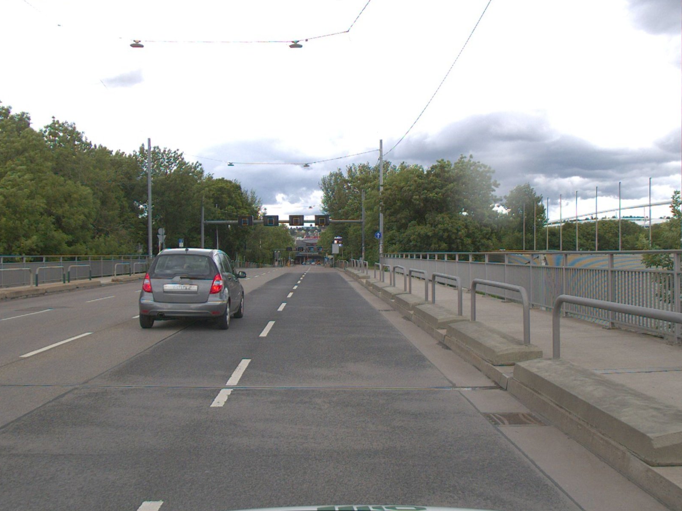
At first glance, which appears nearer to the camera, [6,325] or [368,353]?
[368,353]

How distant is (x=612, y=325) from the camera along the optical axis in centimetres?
1226

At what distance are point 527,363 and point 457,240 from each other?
42277 mm

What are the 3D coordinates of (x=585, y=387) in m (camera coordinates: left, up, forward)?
(-2.17, -1.12, 6.14)

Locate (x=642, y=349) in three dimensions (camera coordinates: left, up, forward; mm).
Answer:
(-4129, -1229, 9470)

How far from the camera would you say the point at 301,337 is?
12642 millimetres

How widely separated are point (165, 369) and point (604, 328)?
7659 mm

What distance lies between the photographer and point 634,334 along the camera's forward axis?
36.8 feet

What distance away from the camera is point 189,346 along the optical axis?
36.3 ft

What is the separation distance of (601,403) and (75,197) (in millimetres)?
39272

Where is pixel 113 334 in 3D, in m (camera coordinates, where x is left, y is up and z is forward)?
(4.24, -1.39, 12.78)

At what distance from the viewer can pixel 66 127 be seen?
64.6 meters

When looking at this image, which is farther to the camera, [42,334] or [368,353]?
[42,334]

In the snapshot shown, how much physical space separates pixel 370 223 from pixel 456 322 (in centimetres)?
6328

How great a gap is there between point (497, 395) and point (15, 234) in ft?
108

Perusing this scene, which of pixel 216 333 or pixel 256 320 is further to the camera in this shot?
pixel 256 320

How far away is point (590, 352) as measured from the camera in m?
9.43

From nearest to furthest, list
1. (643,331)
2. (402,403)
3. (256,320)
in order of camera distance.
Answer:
(402,403) → (643,331) → (256,320)

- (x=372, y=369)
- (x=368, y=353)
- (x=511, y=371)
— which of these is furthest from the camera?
(x=368, y=353)

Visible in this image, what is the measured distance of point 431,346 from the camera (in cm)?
1143

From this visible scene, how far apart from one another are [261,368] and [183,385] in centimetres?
150

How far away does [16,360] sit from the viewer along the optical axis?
9.58m

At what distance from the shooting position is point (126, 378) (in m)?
8.40
